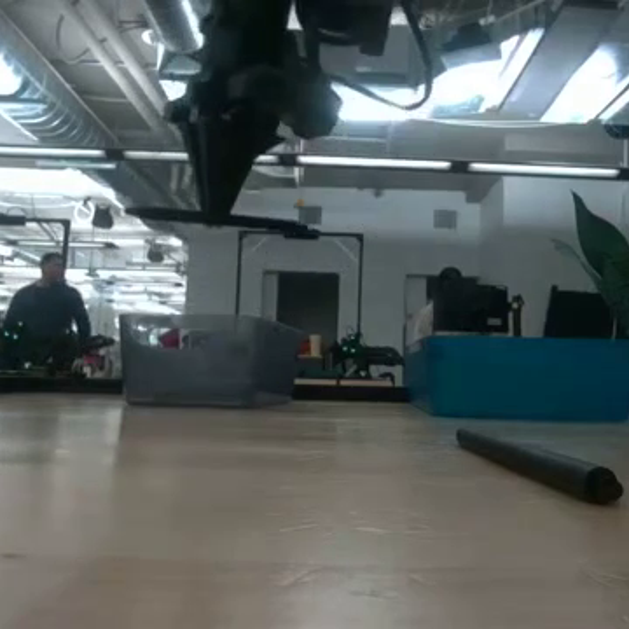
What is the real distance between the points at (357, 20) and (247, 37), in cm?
8.0
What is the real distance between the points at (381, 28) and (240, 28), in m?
0.100
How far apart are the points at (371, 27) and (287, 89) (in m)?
0.107
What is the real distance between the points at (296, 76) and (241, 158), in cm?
8.7
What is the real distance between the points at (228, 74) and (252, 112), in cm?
4.2
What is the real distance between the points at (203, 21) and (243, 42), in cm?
4.8
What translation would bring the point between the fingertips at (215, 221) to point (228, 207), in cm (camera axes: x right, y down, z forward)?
1.1, -0.9, -0.8
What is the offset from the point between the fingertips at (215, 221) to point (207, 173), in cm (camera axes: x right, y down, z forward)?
0.0, -3.0, -2.6
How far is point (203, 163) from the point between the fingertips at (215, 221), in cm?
4.5
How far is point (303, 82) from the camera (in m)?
0.354
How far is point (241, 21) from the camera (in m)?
0.394
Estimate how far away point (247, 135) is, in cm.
40.4
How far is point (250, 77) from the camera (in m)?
0.336
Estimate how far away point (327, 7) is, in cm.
40.3
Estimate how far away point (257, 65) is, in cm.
33.8
